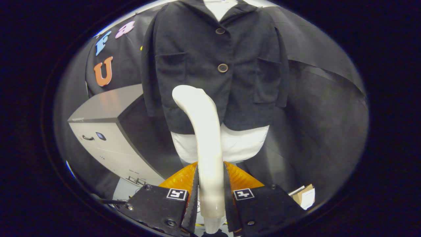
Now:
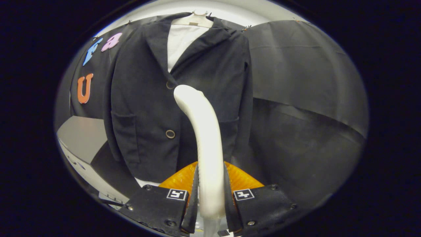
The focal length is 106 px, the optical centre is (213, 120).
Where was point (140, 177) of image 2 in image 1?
[180, 130]
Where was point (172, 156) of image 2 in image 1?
[224, 94]
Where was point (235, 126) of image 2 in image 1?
[279, 71]
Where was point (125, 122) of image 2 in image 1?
[173, 61]
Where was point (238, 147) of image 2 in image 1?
[280, 95]
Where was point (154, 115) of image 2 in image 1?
[208, 51]
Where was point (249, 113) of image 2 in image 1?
[285, 66]
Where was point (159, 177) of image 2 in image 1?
hidden
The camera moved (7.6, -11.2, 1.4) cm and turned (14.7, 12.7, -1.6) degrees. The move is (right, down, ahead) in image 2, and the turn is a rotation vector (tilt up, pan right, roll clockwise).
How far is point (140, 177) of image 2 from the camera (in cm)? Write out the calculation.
In image 1: (180, 130)
Lens distortion: too large to triangulate
Depth by eye: about 21.7 cm
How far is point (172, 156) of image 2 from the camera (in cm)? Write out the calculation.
In image 1: (224, 94)
Lens distortion: too large to triangulate
Depth by eye: about 24.0 cm
